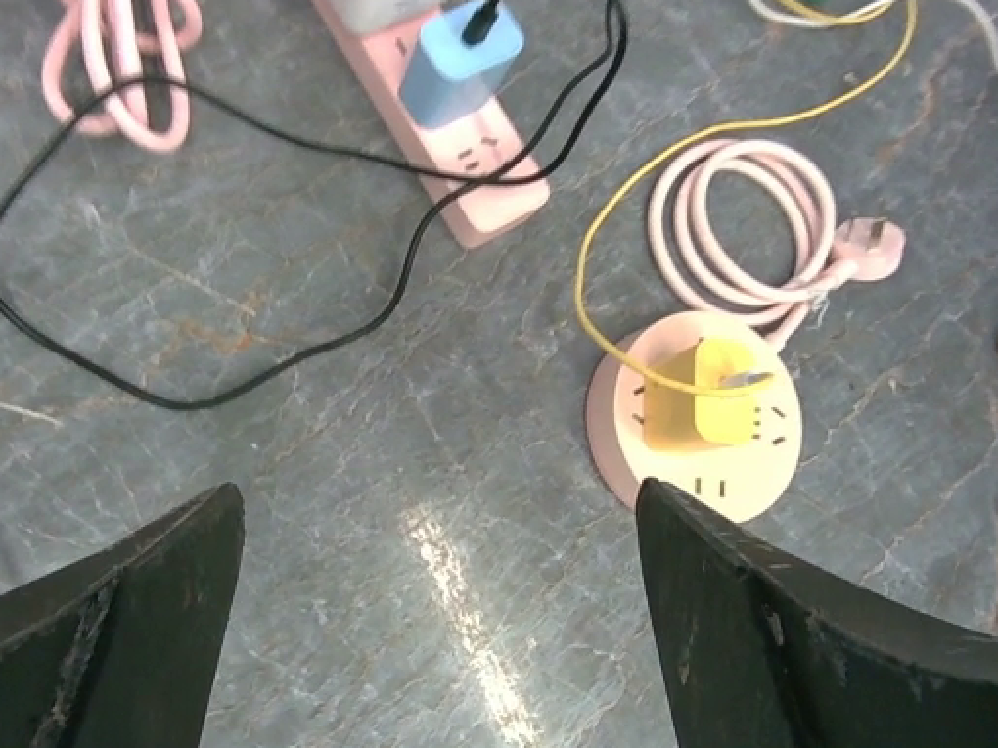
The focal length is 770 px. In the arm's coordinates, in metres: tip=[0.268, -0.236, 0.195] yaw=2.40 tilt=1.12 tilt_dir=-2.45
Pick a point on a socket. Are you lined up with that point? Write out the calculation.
Socket: pixel (478, 141)
Spot straight below the gripper: (325, 536)
Offset right in the picture ≈ 0.059 m
Offset up in the picture ≈ 0.174 m
Picture right, in the arm's axes = (cos(yaw), sin(yaw)) = (cos(2.40), sin(2.40)) = (-0.737, 0.675)
Picture up, in the arm's axes = (-sin(yaw), cos(yaw)) = (-0.675, -0.737)
Move = offset right * picture right + offset up * picture up = 0.059 * (-0.737, 0.675) + 0.174 * (-0.675, -0.737) = (-0.161, -0.088) m
Target = tip + move = (0.268, -0.236) + (-0.161, -0.088) = (0.107, -0.324) m
Distance to move = sqrt((-0.161)^2 + (-0.088)^2) = 0.183 m
Lined up (within 0.02 m)? 0.183 >= 0.02, so no
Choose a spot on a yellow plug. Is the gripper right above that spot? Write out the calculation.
Yellow plug: pixel (681, 421)
Spot straight below the gripper: (325, 536)
Offset right in the picture ≈ 0.134 m
Offset up in the picture ≈ 0.044 m
Picture right, in the arm's axes = (cos(yaw), sin(yaw)) = (cos(2.40), sin(2.40)) = (-0.737, 0.675)
Picture up, in the arm's axes = (-sin(yaw), cos(yaw)) = (-0.675, -0.737)
Move = offset right * picture right + offset up * picture up = 0.134 * (-0.737, 0.675) + 0.044 * (-0.675, -0.737) = (-0.128, 0.058) m
Target = tip + move = (0.268, -0.236) + (-0.128, 0.058) = (0.140, -0.178) m
Distance to move = sqrt((-0.128)^2 + 0.058^2) = 0.141 m
Lined up (within 0.02 m)? 0.141 >= 0.02, so no
